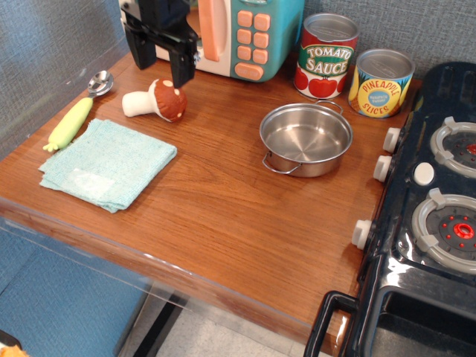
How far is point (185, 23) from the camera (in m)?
0.459
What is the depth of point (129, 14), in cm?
47.2
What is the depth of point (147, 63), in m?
0.520
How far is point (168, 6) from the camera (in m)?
0.444
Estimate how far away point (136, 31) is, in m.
0.482
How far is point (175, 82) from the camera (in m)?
0.485
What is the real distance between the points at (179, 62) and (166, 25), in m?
0.038
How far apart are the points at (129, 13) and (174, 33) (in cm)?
6.3
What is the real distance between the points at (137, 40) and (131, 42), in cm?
0.7
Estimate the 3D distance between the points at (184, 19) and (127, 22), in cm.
7.2
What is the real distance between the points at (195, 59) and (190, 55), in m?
0.009
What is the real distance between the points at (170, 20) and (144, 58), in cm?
7.1
